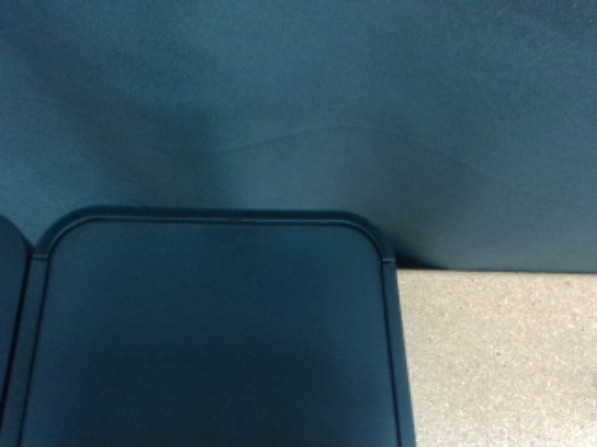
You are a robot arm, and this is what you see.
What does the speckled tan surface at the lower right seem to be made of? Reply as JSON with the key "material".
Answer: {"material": "particleboard or cork-like board"}
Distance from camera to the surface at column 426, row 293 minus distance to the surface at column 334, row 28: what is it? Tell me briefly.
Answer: Something like 0.258 m.
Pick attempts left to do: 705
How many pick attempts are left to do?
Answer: 705 pick attempts
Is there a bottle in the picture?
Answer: No, there isn't.
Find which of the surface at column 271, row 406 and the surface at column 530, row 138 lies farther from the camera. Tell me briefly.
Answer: The surface at column 530, row 138.
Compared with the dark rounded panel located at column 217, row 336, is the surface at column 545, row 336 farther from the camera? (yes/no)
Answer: yes
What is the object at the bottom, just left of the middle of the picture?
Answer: It is a dark, flat panel with rounded corners and a raised rim.
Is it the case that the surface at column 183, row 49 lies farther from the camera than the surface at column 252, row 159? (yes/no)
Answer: no
